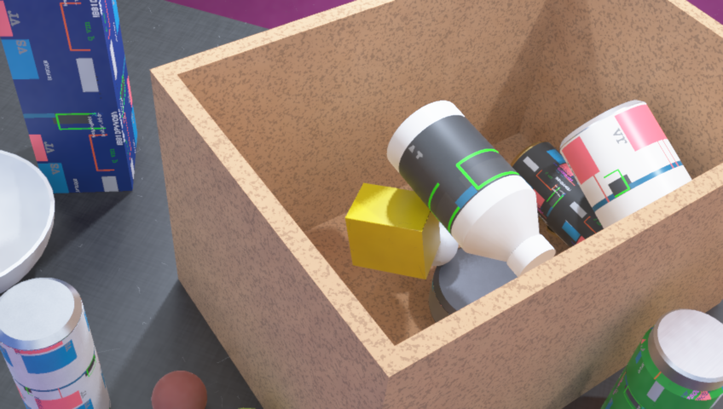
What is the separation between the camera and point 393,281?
0.71 m

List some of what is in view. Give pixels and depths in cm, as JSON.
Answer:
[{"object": "can", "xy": [622, 161], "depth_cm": 62.2}, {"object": "bottle", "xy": [469, 187], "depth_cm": 55.6}, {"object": "block", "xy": [392, 231], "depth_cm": 60.7}]

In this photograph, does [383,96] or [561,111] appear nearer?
[383,96]

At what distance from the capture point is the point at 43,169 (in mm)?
724

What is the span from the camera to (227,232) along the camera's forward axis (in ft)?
1.74

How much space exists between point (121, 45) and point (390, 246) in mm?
297

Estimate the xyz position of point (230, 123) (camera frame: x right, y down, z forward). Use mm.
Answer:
(-92, -56, 593)

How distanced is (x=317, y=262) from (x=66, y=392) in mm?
212

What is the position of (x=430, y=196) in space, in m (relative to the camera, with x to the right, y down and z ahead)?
(0.047, -0.006, 0.577)

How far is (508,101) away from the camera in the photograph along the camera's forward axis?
2.605ft

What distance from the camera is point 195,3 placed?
6.520ft

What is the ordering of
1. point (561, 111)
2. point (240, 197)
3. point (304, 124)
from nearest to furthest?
point (240, 197) → point (304, 124) → point (561, 111)

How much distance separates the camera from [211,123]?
0.51 meters

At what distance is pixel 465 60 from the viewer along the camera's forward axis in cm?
70.8

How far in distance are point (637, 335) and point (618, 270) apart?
155 mm

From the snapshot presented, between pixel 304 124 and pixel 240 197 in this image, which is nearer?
pixel 240 197

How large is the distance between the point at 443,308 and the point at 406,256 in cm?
6.5

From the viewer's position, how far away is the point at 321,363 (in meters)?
0.47
